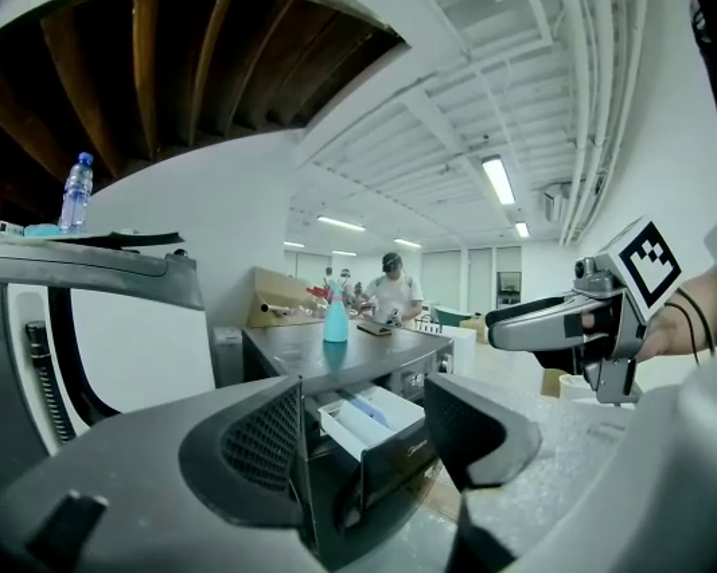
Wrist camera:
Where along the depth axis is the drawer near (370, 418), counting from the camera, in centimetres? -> 33.1 cm
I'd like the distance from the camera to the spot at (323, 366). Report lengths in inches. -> 17.6 in
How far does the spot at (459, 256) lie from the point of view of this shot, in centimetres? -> 563.4 cm
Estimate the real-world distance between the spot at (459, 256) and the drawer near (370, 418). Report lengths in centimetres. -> 619.9 cm
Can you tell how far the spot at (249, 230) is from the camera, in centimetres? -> 155.6 cm
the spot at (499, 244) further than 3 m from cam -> yes
